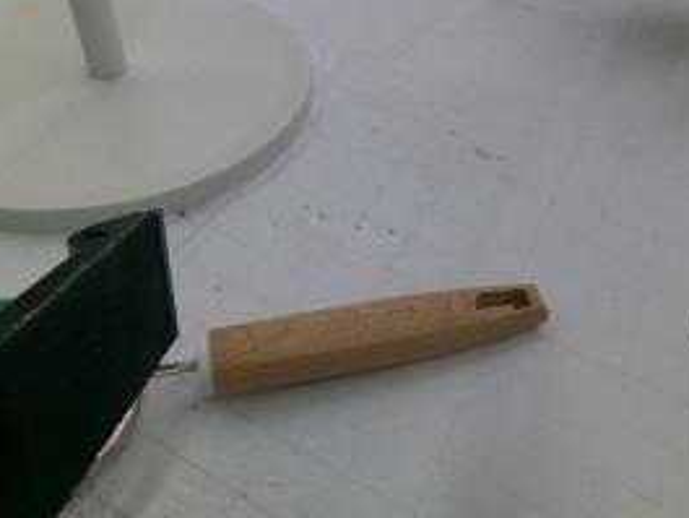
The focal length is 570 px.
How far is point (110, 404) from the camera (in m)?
0.078
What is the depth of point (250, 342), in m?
0.176
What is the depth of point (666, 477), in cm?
17.8
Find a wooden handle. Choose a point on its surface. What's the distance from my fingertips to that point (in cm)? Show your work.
Where the fingertips would meet: at (430, 243), depth ~ 11.4 cm
Wooden handle: at (375, 334), depth ~ 18.6 cm
Forward = object depth - fingertip depth = 18.6 - 11.4 = 7.2 cm
Right of the fingertips ~ -1.2 cm
Down from the fingertips ~ 3.5 cm
Total distance = sqrt(forward**2 + right**2 + down**2) = sqrt(7.2**2 + (-1.2)**2 + 3.5**2) = 8.1 cm
